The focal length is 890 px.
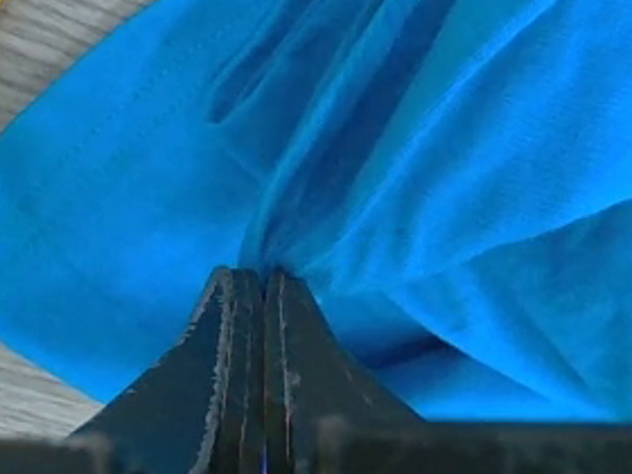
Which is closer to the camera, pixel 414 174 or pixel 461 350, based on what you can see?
pixel 414 174

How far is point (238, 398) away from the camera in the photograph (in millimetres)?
96

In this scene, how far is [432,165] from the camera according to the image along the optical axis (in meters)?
0.147

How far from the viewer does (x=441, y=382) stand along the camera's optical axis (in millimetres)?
199

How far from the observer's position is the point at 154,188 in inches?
7.00

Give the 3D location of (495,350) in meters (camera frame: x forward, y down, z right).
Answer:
(0.183, 0.023, 0.036)

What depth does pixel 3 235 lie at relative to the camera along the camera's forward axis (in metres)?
0.172

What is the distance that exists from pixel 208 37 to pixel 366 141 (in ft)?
0.140

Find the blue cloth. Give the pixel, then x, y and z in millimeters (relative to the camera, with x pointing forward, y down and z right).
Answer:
[617, 30], at (141, -33, 48)

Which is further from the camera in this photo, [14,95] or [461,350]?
[461,350]

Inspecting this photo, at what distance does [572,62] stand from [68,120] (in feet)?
0.309

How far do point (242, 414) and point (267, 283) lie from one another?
5.4 centimetres

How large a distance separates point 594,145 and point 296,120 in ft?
0.186

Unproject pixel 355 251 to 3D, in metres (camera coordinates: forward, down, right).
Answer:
(0.152, 0.002, 0.007)

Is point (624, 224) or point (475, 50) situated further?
point (624, 224)

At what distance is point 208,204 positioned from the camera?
0.593ft

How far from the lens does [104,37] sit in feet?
0.561

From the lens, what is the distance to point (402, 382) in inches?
7.89
